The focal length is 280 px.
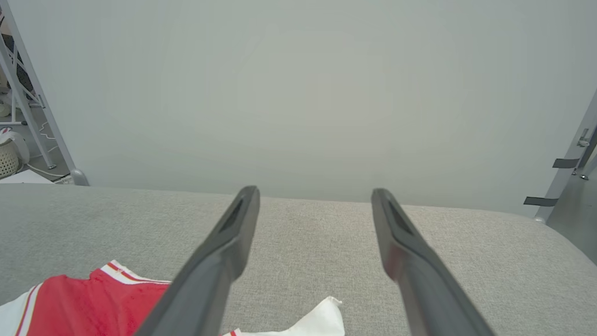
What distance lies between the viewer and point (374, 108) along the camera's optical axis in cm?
50.8

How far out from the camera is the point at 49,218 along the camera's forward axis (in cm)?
38.5

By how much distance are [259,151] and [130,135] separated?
312mm

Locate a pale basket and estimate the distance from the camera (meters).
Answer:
(4, 162), 1.144 meters

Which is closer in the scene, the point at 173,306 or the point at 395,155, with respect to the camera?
the point at 173,306

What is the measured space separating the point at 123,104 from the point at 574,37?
823 millimetres

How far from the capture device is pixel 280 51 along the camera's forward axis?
492 mm

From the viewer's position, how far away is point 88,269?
0.301 meters

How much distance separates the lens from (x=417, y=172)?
55.1 centimetres

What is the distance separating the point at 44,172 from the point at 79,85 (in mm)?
852

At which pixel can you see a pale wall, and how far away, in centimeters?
(305, 78), 50.6 centimeters

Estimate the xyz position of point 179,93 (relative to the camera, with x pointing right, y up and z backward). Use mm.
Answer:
(-239, 149, -574)

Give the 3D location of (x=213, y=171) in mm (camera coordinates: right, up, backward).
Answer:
(-193, -9, -654)

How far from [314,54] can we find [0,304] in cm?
50.2

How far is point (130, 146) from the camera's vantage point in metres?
0.670

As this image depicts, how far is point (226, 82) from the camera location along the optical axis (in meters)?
0.541

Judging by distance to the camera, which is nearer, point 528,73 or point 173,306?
point 173,306

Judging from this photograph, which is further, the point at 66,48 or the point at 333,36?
the point at 66,48

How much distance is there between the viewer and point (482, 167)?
52.0 centimetres
